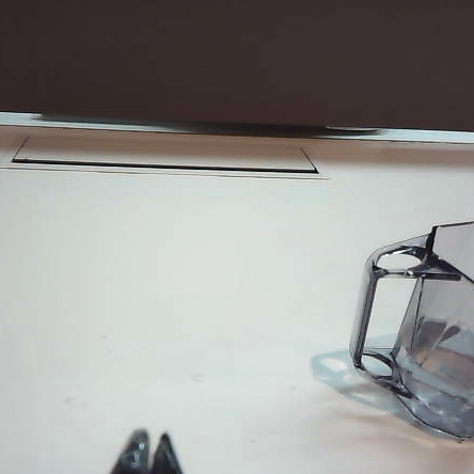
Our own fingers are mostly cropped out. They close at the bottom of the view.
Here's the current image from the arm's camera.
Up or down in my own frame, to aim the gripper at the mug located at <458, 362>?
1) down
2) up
1)
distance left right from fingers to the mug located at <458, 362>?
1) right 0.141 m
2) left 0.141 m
1)
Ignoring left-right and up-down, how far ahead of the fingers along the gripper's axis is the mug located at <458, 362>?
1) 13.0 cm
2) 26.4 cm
1)
